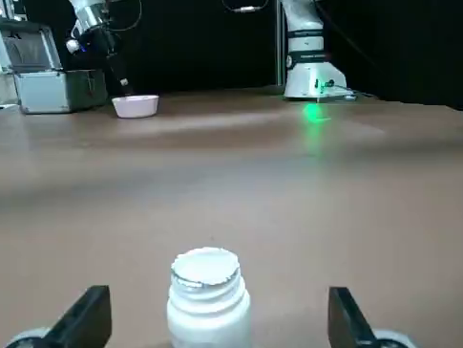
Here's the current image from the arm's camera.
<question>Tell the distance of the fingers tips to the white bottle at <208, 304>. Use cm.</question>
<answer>Measured from the fingertips, the white bottle at <208, 304> is 1.9cm away.</answer>
